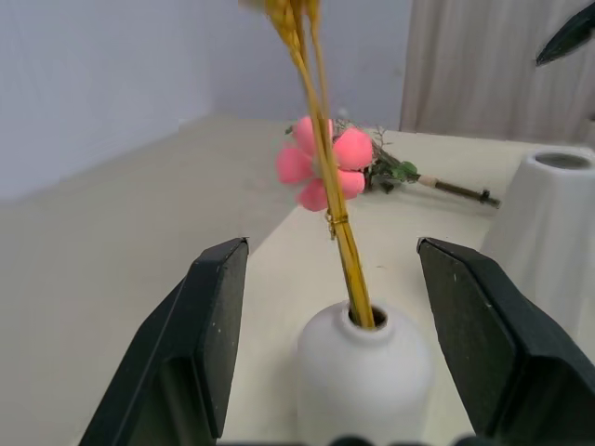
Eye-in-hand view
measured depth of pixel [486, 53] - 111.2 centimetres
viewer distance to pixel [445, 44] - 116.0 centimetres
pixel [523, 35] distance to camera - 103.9 centimetres
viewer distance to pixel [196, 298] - 7.0 centimetres
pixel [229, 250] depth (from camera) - 8.8 centimetres
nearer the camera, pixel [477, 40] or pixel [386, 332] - pixel [386, 332]
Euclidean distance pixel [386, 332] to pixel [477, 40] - 123.4 centimetres
